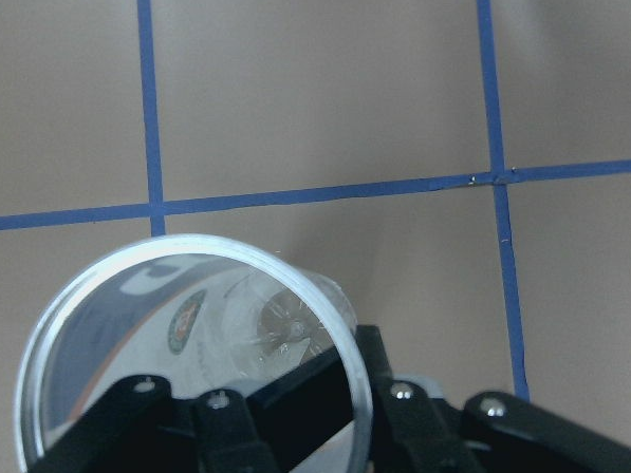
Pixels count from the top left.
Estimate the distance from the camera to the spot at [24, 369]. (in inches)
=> 5.8in
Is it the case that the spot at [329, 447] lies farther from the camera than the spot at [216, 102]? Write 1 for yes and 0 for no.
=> 0
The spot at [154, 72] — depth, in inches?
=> 13.7in
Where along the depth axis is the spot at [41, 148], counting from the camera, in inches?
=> 13.5in
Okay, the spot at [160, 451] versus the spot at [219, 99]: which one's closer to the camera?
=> The spot at [160, 451]
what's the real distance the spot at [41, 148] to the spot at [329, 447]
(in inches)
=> 12.1in
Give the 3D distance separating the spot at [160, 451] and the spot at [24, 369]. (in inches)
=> 3.1in
